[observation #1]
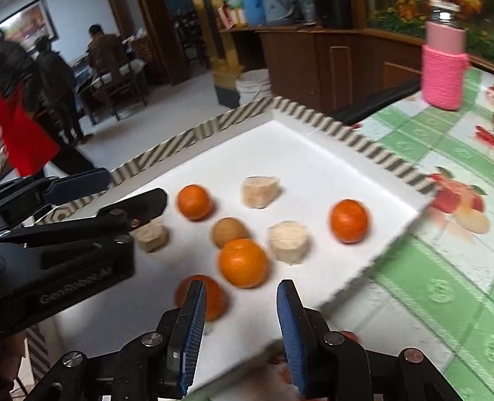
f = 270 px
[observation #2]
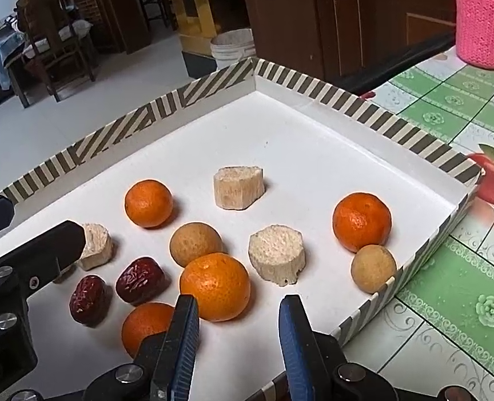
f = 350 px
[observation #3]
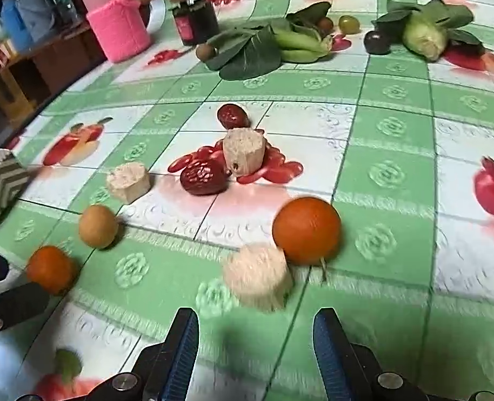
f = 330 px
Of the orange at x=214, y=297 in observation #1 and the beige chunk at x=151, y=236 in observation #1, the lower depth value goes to the orange.
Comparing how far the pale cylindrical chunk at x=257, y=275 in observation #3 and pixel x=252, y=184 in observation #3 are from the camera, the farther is pixel x=252, y=184 in observation #3.
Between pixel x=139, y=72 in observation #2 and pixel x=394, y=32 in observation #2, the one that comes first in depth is pixel x=394, y=32 in observation #2.
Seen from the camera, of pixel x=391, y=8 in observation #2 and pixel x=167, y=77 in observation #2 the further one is pixel x=167, y=77 in observation #2.
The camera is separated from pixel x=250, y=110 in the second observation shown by 0.306 m.
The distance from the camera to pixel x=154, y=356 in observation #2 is 0.086 m.
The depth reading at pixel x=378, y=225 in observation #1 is 0.201 m.
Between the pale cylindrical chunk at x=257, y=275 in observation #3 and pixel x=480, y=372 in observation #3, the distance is 0.106 m.
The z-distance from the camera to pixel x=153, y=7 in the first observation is 2.656 m.
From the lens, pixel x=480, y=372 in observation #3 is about 0.099 m away.
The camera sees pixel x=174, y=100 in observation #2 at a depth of 0.280 m.
